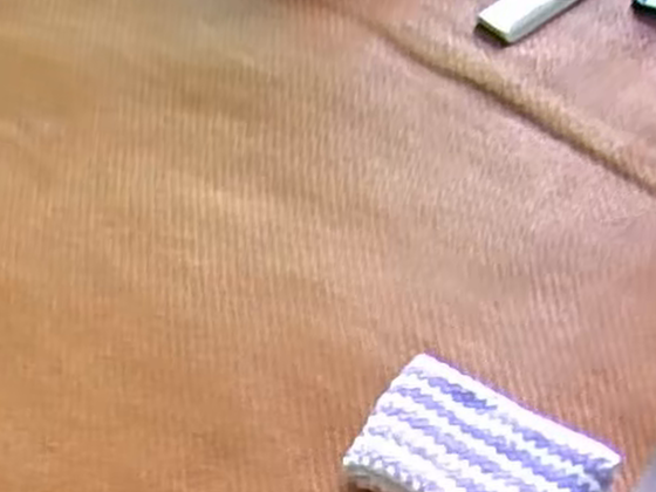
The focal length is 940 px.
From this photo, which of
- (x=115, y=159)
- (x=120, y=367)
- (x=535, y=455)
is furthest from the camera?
(x=115, y=159)

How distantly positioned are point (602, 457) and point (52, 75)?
55.6 centimetres

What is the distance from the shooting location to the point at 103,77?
82.6 centimetres

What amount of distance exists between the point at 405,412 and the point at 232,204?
239 millimetres

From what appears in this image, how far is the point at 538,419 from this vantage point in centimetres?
59.3

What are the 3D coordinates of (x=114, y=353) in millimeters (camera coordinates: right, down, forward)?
(-151, 76, 654)

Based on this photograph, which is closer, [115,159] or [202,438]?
[202,438]

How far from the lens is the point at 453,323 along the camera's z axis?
2.188 feet

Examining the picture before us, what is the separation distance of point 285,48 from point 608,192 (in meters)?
0.30

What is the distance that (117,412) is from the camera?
62.5cm

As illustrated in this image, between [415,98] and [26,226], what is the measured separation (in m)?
0.33

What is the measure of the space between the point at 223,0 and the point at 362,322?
369 millimetres

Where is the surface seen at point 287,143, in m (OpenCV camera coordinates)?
(-0.033, -0.082, 0.780)

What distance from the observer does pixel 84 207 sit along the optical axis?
0.74 meters

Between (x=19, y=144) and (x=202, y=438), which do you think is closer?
(x=202, y=438)

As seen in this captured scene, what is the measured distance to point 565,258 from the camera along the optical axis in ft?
2.30

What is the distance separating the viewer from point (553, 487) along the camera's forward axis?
560 mm

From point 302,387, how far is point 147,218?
0.637 ft

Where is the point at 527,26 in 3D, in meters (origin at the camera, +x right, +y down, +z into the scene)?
(0.171, -0.187, 0.842)

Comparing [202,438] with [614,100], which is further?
[614,100]

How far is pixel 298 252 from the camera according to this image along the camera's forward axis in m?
0.71

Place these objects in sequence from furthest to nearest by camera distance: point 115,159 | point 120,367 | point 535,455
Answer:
point 115,159 > point 120,367 > point 535,455

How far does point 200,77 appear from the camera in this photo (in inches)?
32.48
